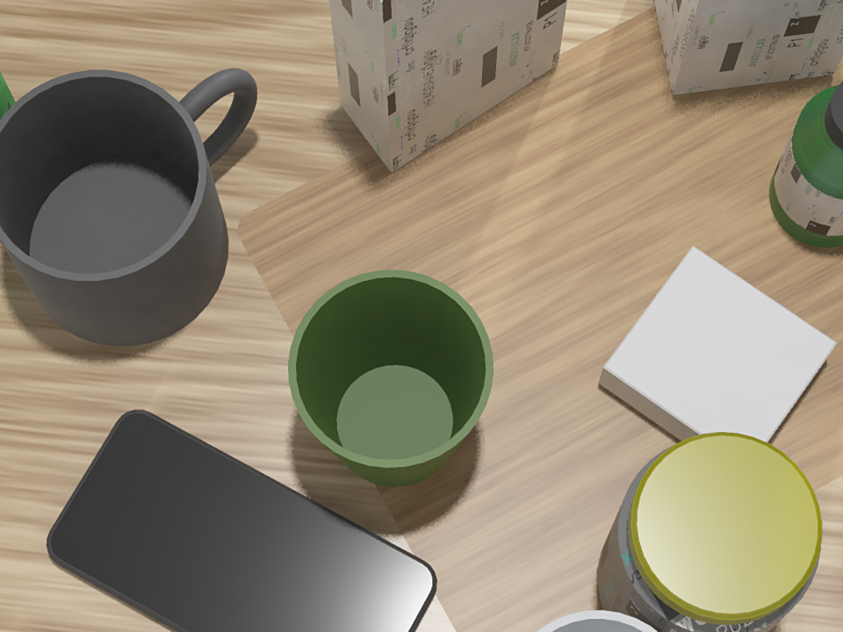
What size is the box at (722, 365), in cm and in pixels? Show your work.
Physical size ≈ 7.1 cm
Edges: (644, 311), (788, 412)
Size in pixels = √((788 − 644)² + (412 − 311)²) = 176 px
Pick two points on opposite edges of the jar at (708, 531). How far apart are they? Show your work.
Physical size ≈ 7.9 cm
Edges: (609, 531), (821, 531)
Size in pixels = 821 − 609 = 212 px
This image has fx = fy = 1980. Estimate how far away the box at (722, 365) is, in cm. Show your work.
Distance = focal length × physical size ÷ size in pixels = 1980 × 7.1 ÷ 176 = 79.9 cm
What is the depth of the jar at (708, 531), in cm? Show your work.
Distance = focal length × physical size ÷ size in pixels = 1980 × 7.9 ÷ 212 = 73.8 cm
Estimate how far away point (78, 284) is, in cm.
75.8
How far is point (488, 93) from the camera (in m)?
0.850
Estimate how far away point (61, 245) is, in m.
0.847
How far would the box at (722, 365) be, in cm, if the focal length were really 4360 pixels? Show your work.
Distance = focal length × physical size ÷ size in pixels = 4360 × 7.1 ÷ 176 = 175.9 cm
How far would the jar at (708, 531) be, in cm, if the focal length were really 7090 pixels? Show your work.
Distance = focal length × physical size ÷ size in pixels = 7090 × 7.9 ÷ 212 = 264.2 cm
